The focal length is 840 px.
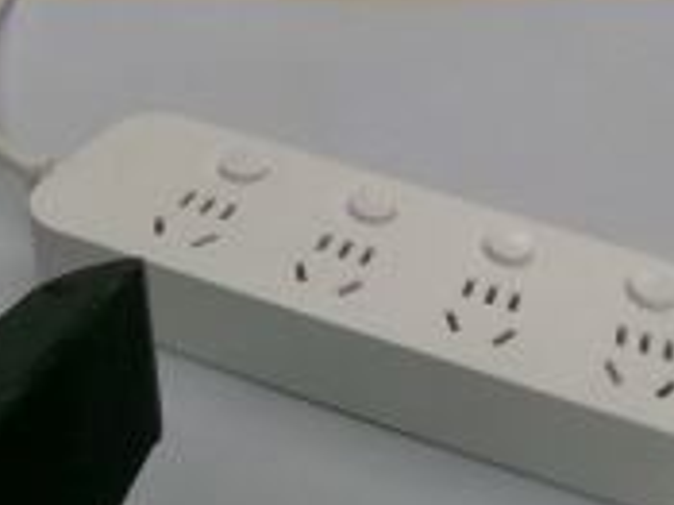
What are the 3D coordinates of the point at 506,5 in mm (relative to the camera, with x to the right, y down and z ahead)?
(94, -136, 455)

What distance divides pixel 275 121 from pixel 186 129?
7.3cm

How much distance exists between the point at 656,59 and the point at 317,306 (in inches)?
11.49

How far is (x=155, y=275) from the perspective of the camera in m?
0.22

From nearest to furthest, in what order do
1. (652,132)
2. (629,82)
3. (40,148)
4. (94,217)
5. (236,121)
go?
(94,217) < (40,148) < (236,121) < (652,132) < (629,82)

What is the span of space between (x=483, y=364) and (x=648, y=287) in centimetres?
5.9

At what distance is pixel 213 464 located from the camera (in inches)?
8.31

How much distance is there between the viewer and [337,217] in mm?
243

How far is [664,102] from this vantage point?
0.38 meters

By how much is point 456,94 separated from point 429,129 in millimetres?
35

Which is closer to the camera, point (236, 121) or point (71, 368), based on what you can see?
point (71, 368)

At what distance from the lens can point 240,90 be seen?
0.36m

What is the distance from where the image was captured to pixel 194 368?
235 mm

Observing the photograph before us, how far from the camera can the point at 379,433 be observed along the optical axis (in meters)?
0.22

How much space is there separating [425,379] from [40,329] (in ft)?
0.45

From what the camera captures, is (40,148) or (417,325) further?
(40,148)

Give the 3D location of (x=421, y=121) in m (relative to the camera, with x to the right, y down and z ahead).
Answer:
(0.036, -0.055, 0.350)

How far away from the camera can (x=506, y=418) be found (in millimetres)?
205

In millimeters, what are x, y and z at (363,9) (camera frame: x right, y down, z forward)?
(15, -126, 433)

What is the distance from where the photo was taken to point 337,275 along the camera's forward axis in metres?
0.22

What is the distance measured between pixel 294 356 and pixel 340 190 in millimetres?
57

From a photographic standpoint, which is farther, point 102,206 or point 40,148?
point 40,148

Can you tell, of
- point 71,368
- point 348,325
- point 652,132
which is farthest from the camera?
point 652,132
